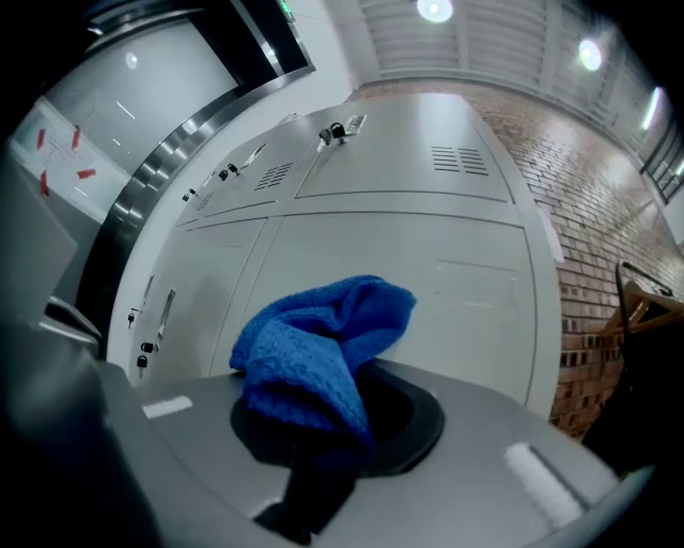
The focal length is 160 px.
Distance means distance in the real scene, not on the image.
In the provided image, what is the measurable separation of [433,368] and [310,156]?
0.33 metres

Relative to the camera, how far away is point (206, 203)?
34.6 centimetres

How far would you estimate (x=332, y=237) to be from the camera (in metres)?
0.15

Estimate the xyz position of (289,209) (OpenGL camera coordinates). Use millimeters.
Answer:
(-70, 84, -196)

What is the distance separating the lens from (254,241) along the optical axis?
0.636 ft

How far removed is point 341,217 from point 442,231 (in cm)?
9.8

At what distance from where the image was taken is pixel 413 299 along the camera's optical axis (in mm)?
91

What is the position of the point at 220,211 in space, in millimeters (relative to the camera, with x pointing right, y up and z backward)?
(-256, 131, -280)

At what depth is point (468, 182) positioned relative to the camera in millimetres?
133

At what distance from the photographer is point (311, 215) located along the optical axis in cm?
17.8

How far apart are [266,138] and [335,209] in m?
0.52

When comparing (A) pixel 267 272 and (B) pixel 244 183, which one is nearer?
(A) pixel 267 272

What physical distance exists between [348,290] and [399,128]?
0.29 meters

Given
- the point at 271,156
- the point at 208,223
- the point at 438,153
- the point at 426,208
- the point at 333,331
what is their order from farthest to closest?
the point at 271,156 → the point at 208,223 → the point at 438,153 → the point at 426,208 → the point at 333,331

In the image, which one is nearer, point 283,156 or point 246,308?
point 246,308

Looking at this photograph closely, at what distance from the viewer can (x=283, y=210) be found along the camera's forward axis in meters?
0.20

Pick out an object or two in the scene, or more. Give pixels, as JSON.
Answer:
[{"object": "cloth", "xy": [316, 349]}]

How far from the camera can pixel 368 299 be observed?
0.09 m
